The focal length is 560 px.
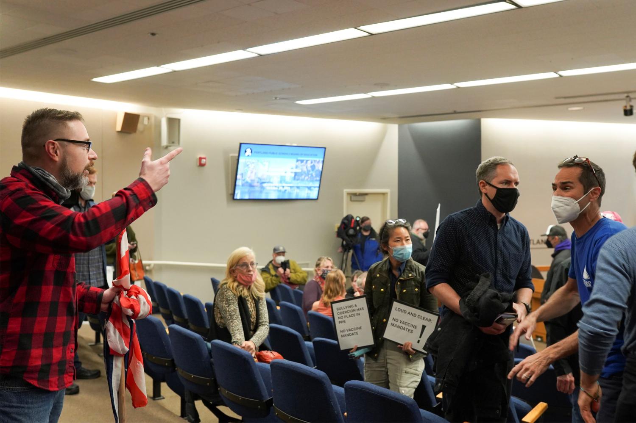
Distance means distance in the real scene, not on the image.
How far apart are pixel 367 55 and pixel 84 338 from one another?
5.26m

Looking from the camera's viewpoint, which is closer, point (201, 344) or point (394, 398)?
point (394, 398)

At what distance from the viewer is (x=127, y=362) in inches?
86.4

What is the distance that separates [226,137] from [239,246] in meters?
2.11

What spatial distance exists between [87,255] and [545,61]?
5132 mm

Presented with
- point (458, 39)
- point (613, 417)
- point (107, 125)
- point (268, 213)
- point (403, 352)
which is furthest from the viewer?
point (268, 213)

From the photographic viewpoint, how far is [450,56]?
587 cm

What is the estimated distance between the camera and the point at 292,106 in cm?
981

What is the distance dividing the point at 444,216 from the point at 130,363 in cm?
991

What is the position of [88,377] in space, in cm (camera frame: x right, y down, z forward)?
(-236, 171, 571)

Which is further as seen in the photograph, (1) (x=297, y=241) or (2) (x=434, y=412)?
(1) (x=297, y=241)

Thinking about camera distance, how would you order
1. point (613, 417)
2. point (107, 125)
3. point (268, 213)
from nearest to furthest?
point (613, 417) < point (107, 125) < point (268, 213)

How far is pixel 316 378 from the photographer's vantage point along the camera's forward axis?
2865 mm

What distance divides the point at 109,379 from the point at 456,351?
155 centimetres

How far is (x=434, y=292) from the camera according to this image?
284 centimetres

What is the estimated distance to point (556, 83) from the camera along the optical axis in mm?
7430

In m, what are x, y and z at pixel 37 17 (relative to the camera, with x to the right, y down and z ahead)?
(-2.30, -1.60, 4.57)

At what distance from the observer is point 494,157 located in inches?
118

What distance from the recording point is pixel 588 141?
12.1 meters

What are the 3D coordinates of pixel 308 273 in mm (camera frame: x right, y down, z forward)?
(-208, 1303, 11617)

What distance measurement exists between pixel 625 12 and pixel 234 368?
13.1ft

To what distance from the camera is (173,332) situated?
160 inches

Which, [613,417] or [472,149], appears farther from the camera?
[472,149]
